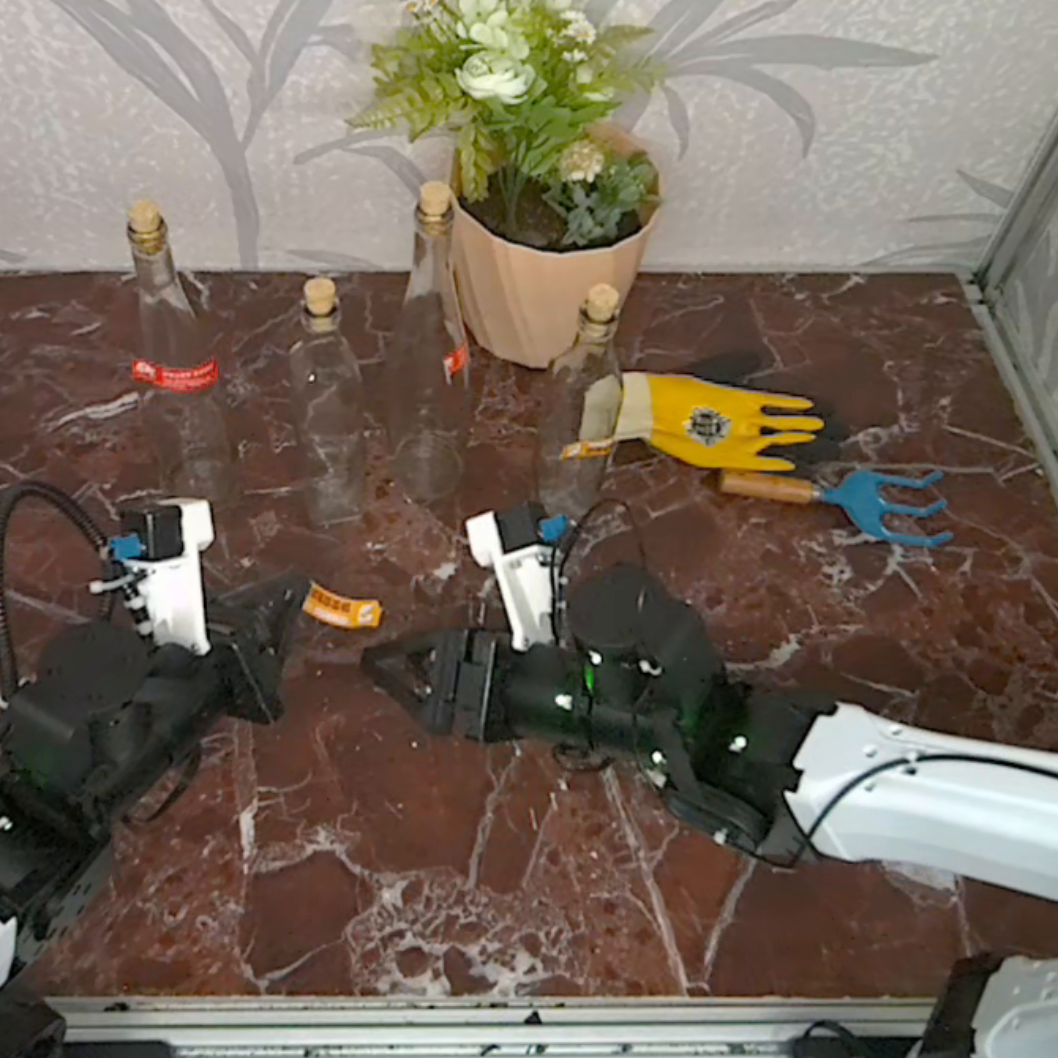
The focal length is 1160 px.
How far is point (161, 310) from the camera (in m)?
0.88
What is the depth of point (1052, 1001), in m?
0.60
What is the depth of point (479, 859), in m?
0.85
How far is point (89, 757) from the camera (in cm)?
60.8
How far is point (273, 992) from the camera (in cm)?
80.2
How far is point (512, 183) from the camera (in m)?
1.05
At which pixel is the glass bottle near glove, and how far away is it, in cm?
(585, 389), 107.5 cm
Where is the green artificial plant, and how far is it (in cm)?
(521, 87), 95.8 cm
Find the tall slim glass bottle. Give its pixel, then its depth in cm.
(433, 387), 101.1 cm
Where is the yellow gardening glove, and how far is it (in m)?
(682, 417), 1.094 m
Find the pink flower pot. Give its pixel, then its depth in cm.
(520, 302), 106.5 cm
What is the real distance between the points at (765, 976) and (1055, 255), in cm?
78.5
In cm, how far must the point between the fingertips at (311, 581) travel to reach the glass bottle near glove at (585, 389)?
39.5
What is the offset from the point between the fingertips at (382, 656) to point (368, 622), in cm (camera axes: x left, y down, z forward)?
1.0, -1.6, 2.7
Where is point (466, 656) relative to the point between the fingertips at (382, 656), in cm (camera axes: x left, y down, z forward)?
-5.1, -1.8, -7.3
